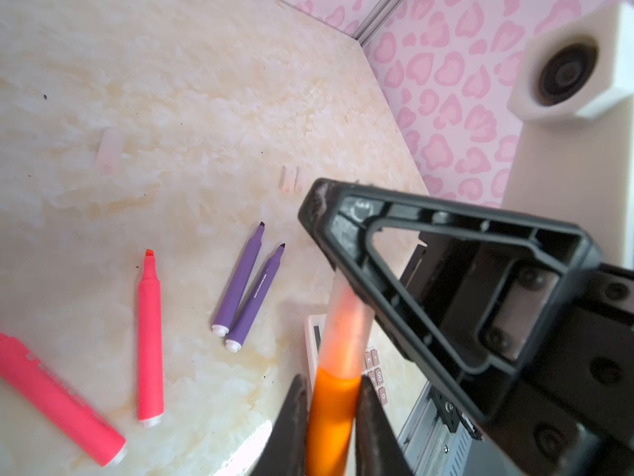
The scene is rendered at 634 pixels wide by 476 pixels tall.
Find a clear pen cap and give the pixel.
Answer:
[349,321]

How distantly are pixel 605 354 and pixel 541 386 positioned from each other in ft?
0.063

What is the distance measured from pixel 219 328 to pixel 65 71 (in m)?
0.251

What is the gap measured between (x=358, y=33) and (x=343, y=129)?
40.6cm

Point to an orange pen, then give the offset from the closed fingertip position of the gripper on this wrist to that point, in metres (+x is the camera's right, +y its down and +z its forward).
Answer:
(331, 415), offset (0.001, -0.006, -0.023)

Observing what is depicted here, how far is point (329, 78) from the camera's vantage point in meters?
0.554

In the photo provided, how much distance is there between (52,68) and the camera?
239mm

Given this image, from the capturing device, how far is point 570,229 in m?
0.077

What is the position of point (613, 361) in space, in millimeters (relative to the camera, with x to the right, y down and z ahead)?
(84, 33, 72)

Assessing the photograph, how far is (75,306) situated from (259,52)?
15.99 inches

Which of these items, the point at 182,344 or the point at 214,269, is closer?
the point at 182,344

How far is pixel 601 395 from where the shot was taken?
0.230 ft

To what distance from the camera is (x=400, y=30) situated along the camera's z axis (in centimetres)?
70.5

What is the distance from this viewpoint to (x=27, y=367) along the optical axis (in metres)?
0.165

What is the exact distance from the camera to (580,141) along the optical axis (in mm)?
99

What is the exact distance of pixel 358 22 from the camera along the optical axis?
0.714 meters

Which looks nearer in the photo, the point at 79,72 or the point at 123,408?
the point at 123,408

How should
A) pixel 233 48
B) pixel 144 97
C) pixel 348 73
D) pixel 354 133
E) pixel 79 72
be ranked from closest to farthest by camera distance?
pixel 79 72 → pixel 144 97 → pixel 233 48 → pixel 354 133 → pixel 348 73

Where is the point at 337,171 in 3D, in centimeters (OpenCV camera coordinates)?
(3.5, -10.7, 45.8)
